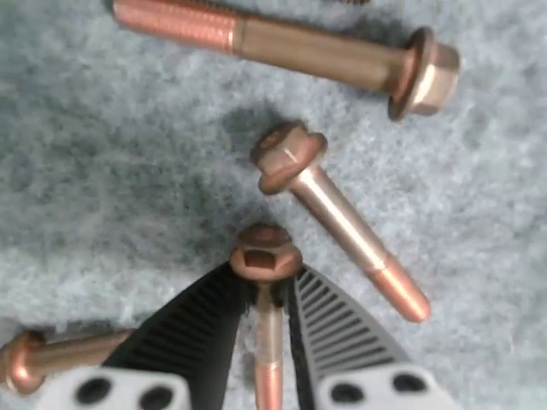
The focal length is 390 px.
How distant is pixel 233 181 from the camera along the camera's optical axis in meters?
0.099

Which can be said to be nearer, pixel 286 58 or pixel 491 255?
pixel 286 58

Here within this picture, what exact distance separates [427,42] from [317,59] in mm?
21

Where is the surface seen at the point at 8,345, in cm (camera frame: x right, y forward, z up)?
(-8.8, 12.8, -4.7)

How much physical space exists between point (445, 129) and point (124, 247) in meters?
0.090

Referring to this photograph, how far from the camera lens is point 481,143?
0.305 feet

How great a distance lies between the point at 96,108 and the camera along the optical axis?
0.299ft

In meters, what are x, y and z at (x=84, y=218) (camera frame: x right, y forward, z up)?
(-0.052, 0.105, -0.004)

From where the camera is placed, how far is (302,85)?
0.088m

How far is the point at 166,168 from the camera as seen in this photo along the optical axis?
3.86 inches

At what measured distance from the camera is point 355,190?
0.100m

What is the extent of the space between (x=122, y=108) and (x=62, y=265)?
53 millimetres

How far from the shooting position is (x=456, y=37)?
8.2cm

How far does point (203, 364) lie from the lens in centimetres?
8.5

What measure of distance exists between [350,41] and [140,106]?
4.9 cm

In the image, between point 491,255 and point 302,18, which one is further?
point 491,255

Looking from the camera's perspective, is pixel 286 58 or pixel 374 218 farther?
pixel 374 218

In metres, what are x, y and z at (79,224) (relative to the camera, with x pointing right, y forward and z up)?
(-0.053, 0.106, -0.006)

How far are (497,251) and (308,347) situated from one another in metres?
0.062

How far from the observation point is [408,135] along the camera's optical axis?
0.093m

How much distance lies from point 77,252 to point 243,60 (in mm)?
72
